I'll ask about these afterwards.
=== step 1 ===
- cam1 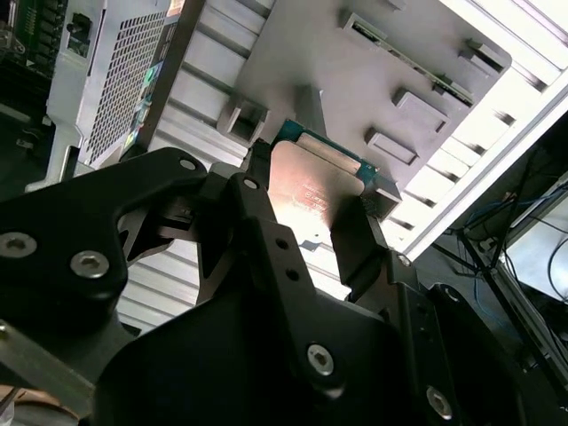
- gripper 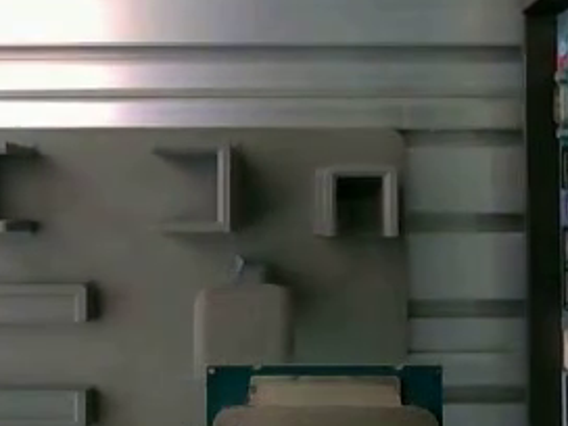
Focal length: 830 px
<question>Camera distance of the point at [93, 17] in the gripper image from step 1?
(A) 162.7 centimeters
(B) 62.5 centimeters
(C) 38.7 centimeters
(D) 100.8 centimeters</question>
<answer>(C)</answer>
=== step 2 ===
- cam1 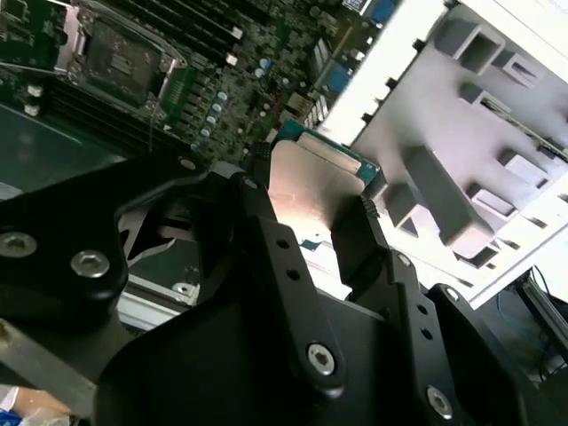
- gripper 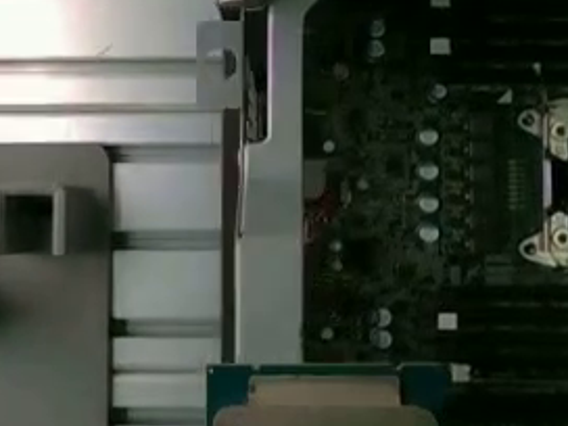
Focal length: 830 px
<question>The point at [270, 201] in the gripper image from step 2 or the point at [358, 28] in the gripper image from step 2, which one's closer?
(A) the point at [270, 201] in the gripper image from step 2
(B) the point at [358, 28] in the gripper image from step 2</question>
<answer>(A)</answer>
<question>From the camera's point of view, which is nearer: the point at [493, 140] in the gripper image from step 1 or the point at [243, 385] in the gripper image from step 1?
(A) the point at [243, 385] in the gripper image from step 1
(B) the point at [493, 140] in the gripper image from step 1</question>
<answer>(A)</answer>
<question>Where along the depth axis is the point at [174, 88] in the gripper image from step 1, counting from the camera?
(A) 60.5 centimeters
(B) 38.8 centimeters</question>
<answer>(B)</answer>
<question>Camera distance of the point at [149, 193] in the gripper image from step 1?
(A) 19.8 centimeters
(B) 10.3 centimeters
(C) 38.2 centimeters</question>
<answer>(C)</answer>
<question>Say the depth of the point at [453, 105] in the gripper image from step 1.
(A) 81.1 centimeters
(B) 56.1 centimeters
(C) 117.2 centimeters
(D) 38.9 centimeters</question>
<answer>(D)</answer>
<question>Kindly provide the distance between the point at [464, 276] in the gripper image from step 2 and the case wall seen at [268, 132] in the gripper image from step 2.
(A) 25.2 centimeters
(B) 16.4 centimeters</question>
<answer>(B)</answer>
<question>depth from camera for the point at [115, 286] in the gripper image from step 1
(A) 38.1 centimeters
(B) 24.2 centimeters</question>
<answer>(A)</answer>
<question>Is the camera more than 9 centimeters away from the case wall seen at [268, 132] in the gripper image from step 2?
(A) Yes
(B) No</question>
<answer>(A)</answer>
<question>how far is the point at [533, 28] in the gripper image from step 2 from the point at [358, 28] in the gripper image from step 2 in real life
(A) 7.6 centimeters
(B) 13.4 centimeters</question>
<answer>(A)</answer>
